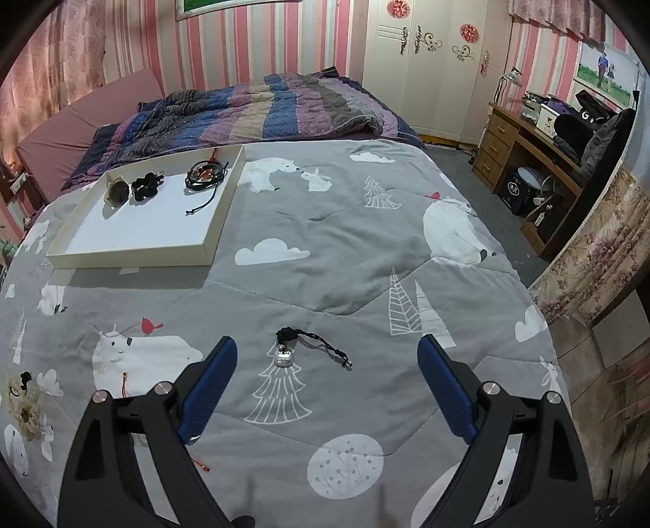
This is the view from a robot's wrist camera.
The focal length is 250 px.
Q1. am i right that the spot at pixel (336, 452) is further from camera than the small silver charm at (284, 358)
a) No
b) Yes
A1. a)

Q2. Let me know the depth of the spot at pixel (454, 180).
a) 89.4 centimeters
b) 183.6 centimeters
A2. b)

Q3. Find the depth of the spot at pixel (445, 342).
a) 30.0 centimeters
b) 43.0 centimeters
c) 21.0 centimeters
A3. c)

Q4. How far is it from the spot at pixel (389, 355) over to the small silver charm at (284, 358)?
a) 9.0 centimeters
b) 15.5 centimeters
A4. a)

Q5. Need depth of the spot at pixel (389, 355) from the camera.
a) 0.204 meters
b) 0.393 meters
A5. a)

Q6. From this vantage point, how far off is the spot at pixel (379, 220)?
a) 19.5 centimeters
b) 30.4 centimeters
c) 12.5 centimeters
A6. b)

